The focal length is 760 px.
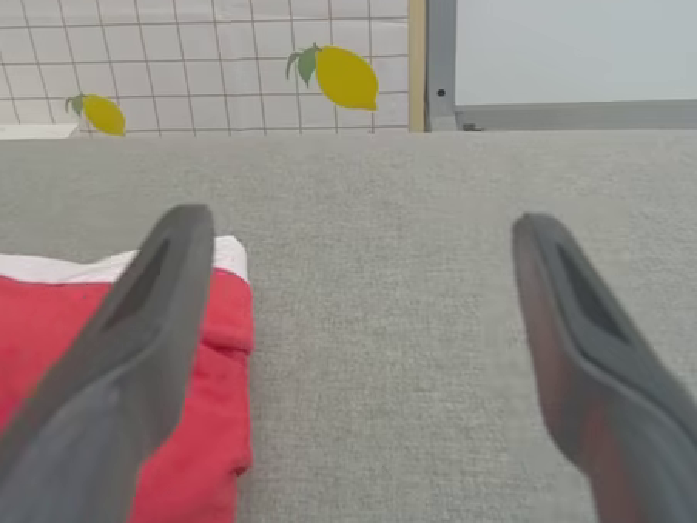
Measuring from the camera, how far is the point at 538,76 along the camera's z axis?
1095 millimetres

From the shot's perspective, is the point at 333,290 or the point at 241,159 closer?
the point at 333,290

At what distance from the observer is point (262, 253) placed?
366 mm

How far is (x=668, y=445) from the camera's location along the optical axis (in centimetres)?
7.6

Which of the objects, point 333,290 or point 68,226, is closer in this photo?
point 333,290

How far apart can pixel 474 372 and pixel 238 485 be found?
3.81 inches

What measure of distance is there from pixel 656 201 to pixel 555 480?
19.5 centimetres

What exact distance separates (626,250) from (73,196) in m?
0.291

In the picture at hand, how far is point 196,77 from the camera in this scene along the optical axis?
97.4 cm

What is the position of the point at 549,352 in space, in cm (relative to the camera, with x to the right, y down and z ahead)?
(2.4, 1.0, 9.3)

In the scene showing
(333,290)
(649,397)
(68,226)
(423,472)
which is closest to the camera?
(649,397)

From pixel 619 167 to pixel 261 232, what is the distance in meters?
0.207

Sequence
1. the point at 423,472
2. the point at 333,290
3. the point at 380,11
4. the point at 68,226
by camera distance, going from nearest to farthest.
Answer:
the point at 423,472 < the point at 333,290 < the point at 68,226 < the point at 380,11

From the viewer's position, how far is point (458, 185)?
41.7 centimetres

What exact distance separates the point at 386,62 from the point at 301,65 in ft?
0.356

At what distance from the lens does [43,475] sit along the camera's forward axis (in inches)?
2.74

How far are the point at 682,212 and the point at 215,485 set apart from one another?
277 mm

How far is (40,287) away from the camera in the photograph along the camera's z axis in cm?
28.2

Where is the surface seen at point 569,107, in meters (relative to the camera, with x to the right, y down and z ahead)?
(0.332, -0.230, 1.126)

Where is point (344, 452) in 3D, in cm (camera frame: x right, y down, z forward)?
(-0.1, 6.4, 27.2)

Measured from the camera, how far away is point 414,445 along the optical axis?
0.894 feet

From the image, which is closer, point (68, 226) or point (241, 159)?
point (68, 226)

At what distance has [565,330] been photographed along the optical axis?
0.090m
